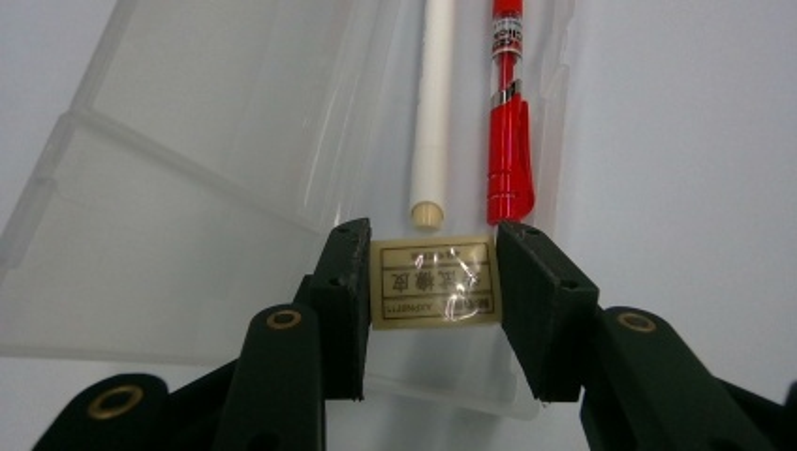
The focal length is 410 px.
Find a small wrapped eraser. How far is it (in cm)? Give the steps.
Position in the image: (433, 286)
Endpoints: (432, 240), (437, 326)
Apparent span = √((437 - 432)² + (326 - 240)²) = 86 px
Physical span ≈ 2.0 cm
Distance from the camera = focal length × physical span / apparent span = 410 × 2.0 / 86 = 9.5 cm
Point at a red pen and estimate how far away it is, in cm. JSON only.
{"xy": [508, 132], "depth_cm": 14.5}
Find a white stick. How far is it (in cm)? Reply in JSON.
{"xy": [433, 104], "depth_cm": 14.9}
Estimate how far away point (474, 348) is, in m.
0.14
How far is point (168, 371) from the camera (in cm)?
14.3
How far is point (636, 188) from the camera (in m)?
0.15
